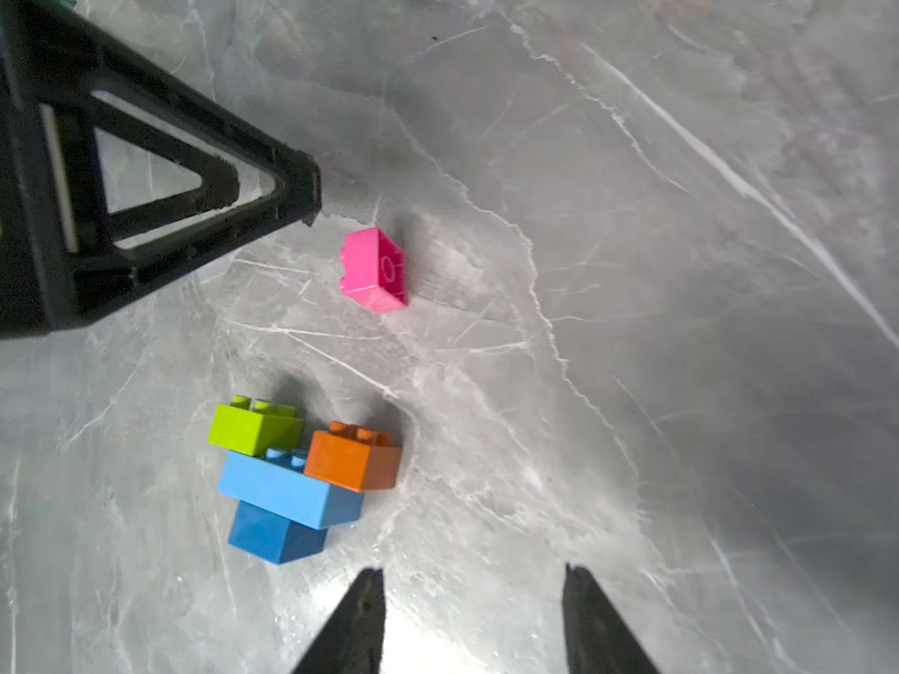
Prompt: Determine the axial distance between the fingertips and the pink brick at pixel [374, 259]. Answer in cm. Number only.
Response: 14.7

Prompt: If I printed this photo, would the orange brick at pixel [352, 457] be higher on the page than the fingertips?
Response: yes

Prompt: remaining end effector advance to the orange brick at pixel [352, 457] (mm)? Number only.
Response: 89

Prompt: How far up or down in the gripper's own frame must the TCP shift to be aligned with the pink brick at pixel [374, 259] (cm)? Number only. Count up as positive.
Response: 2.9

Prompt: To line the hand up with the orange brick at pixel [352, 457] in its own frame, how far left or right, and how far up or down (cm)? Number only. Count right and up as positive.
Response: (-5.0, -4.0)

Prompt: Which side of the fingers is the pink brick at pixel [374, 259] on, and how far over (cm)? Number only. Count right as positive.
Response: -4.5

